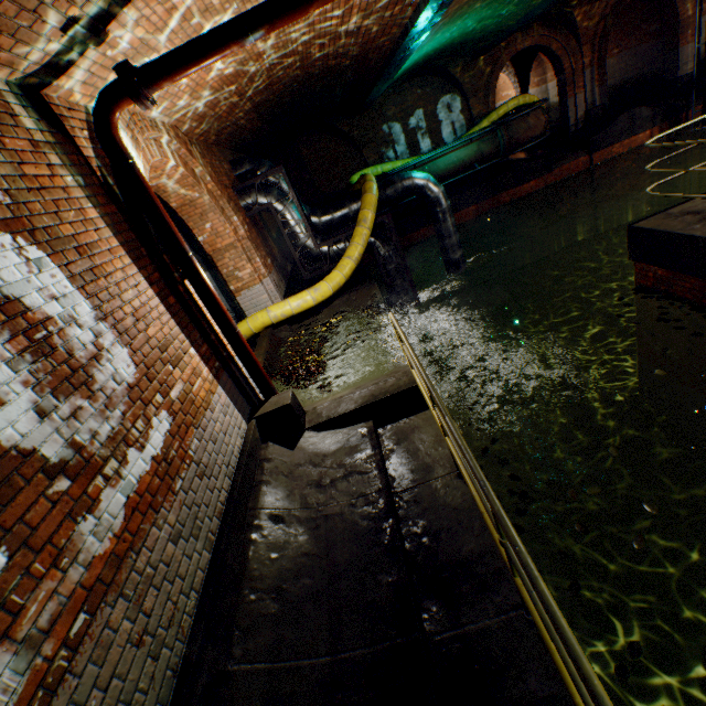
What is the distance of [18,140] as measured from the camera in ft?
8.80

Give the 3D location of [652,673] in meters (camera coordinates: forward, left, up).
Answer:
(5.26, -4.46, -4.77)

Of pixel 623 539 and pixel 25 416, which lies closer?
pixel 25 416

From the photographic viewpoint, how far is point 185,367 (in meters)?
3.64

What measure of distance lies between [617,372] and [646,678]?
293 inches

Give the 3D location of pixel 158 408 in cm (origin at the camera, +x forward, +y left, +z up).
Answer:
(300, 166, -47)

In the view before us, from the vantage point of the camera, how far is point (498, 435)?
33.0ft

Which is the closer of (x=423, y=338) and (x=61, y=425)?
(x=61, y=425)

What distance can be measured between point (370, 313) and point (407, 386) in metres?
3.69

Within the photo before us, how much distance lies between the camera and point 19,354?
2.05m

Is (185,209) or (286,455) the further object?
(185,209)

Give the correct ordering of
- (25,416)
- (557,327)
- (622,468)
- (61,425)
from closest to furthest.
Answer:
(25,416) → (61,425) → (622,468) → (557,327)

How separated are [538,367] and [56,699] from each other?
13.2m

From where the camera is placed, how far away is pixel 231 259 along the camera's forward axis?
7555 millimetres

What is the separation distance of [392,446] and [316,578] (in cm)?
164

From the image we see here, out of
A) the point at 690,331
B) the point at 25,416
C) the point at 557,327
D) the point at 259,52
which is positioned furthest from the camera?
the point at 557,327

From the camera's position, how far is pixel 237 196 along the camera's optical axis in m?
8.73

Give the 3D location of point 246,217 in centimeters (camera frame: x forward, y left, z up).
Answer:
(874, 264, 335)

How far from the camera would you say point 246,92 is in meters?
6.73

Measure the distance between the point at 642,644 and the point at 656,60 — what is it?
24.5 meters

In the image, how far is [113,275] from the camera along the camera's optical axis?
3.12 m

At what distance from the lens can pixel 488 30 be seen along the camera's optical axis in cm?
1099

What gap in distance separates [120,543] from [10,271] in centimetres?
183
